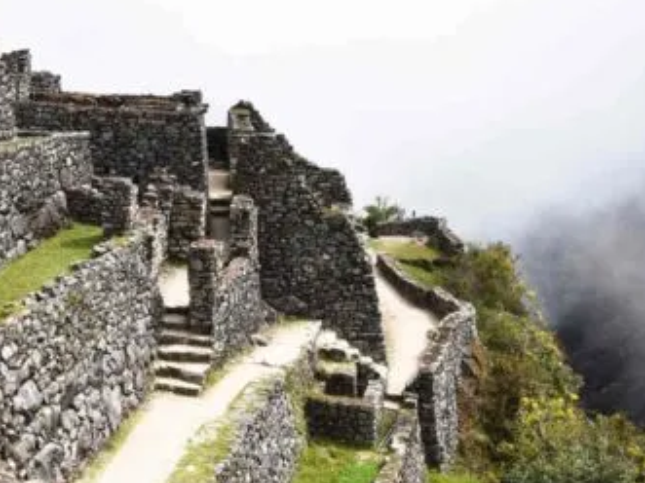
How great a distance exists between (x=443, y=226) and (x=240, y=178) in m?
20.3

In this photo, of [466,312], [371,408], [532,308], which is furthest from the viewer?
[532,308]

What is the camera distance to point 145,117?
24.1 metres

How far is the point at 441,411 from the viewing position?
81.2ft

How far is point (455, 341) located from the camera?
91.2 ft

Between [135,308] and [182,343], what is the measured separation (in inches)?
73.3

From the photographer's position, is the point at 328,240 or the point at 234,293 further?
the point at 328,240

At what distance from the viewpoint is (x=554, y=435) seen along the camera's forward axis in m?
23.7

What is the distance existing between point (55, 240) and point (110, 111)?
5508 millimetres

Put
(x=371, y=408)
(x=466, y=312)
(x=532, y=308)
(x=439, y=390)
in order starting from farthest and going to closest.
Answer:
(x=532, y=308) → (x=466, y=312) → (x=439, y=390) → (x=371, y=408)

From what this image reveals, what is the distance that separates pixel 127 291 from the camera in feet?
56.6

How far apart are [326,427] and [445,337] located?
297 inches

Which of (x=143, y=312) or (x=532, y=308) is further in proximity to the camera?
(x=532, y=308)

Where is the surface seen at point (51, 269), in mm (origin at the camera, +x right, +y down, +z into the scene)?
(-4682, 471, 17376)

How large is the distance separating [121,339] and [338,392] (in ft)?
21.9

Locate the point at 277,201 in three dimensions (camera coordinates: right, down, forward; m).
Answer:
(-1.13, -0.99, 25.79)

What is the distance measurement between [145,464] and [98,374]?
64.0 inches

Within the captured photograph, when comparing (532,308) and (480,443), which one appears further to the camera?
(532,308)

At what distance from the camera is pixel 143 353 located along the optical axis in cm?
1775

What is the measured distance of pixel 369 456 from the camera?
20.2m

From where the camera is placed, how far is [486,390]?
2990cm

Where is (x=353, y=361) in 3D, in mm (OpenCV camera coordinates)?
(707, 2764, 23760)

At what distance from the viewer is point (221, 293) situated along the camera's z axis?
20.0 metres
